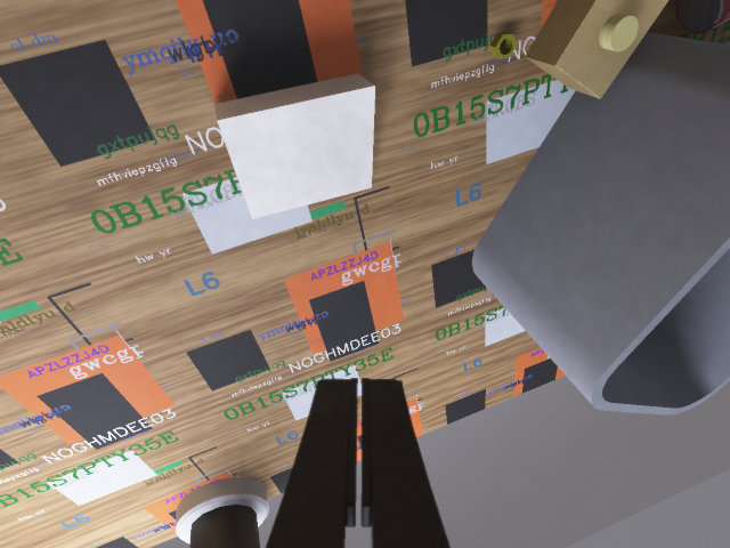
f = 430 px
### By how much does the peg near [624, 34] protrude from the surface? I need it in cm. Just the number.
1

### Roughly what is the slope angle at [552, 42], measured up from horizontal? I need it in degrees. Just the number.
90

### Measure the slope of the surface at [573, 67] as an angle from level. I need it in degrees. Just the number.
1

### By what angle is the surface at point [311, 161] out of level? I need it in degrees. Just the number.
23

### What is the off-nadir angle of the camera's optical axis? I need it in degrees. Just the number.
40

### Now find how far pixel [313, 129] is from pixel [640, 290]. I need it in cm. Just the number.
20

